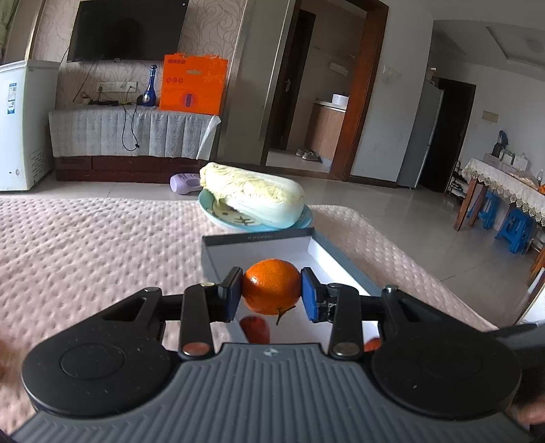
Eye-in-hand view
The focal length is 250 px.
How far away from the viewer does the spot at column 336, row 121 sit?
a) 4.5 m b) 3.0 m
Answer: b
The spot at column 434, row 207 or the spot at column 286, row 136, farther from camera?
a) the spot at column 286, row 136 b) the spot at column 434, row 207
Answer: a
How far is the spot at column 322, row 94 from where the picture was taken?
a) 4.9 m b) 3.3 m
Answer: b
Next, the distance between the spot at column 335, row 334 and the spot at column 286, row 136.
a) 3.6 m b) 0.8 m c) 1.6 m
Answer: a
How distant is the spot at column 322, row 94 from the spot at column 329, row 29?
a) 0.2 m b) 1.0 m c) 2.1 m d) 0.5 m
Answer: b
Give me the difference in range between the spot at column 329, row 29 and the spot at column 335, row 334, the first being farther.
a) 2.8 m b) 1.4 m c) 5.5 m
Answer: a
